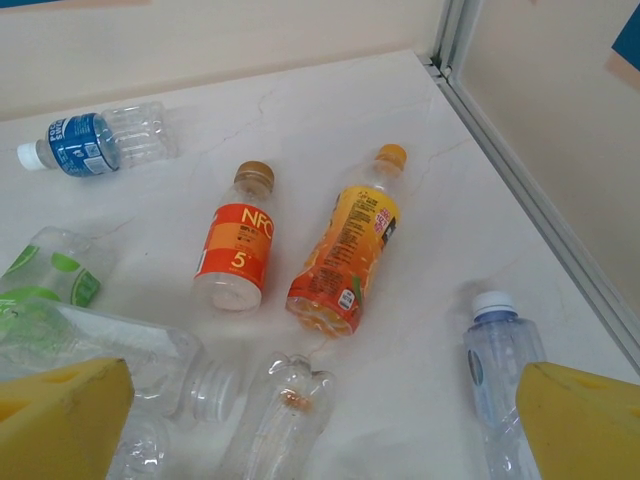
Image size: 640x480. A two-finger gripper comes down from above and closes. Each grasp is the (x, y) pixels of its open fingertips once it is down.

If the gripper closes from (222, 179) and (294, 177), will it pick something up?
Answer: No

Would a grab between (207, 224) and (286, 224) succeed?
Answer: Yes

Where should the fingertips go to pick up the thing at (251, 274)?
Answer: [[206, 224], [288, 238]]

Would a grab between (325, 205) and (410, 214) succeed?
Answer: Yes

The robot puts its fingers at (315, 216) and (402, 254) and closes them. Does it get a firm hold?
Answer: Yes

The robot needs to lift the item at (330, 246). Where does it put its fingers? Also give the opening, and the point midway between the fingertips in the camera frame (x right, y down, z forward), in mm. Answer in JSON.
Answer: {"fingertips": [[317, 225], [397, 253]], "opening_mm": 78, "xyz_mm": [35, -1, 363]}

